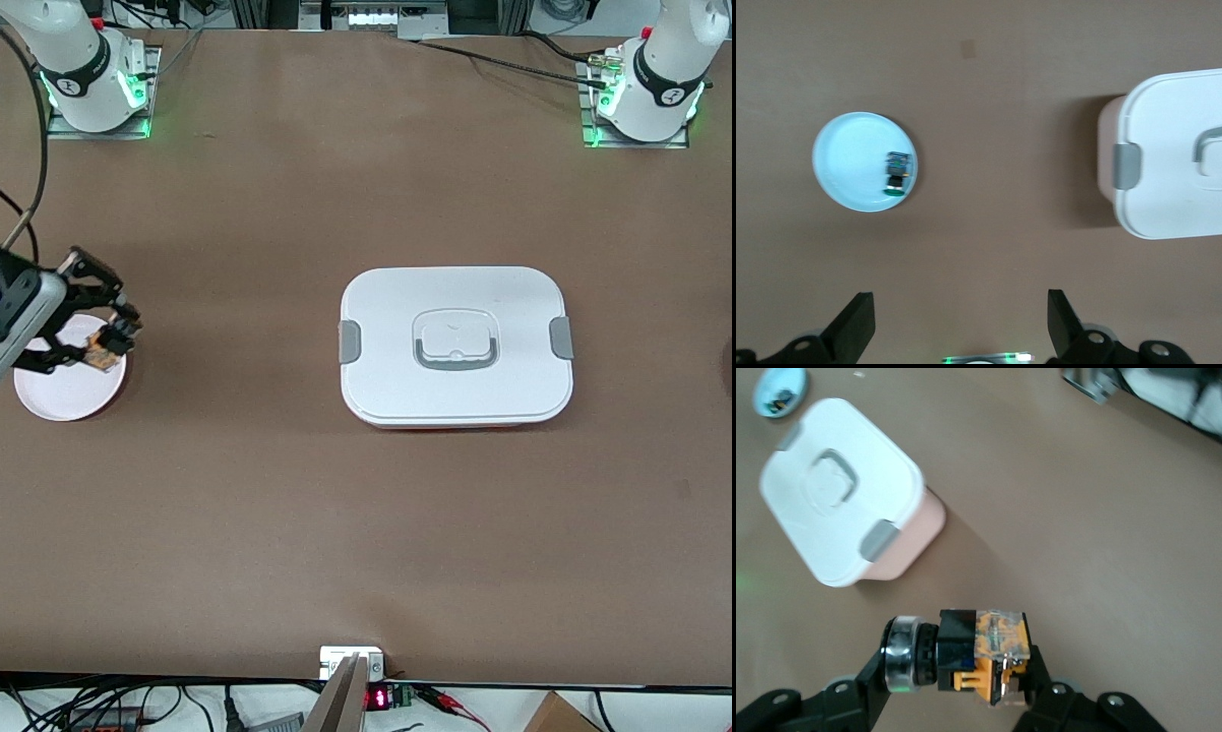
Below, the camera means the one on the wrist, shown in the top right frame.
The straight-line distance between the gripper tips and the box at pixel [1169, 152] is 375 millimetres.
